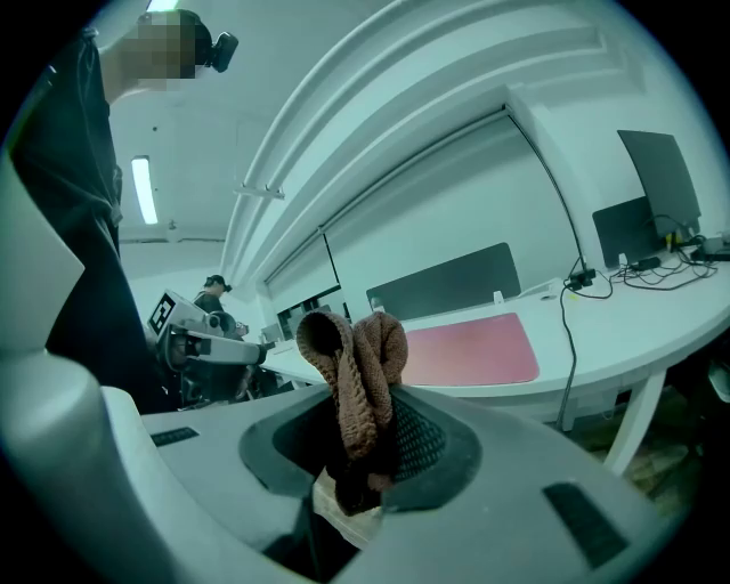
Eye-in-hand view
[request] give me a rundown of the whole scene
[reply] Fisheye view in a white room with long white tables, a pink mat, dark divider panels and loose black cables. The gripper in front has a bunched brown knit cloth between its jaws. Someone in dark clothes with a head-mounted device stands close on the left, and another person is further back near some equipment.
[request] I'm trying to figure out how much farther back the surface at (269, 299) is than the surface at (398, 435). Any idea? Answer in a sentence.
[reply] The range offset of the surface at (269, 299) beyond the surface at (398, 435) is 2.659 m.
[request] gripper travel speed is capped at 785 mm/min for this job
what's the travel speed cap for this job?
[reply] 785 mm/min
[request] Is the brown cloth @ (355, 372) at less than 0.2 m from the camera? (yes/no)
[reply] yes
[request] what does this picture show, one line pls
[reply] A gripper holding a brown knit cloth near a white table with a pink mat, with two people on the left side of the room.
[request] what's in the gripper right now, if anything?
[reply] a brown knitted cloth
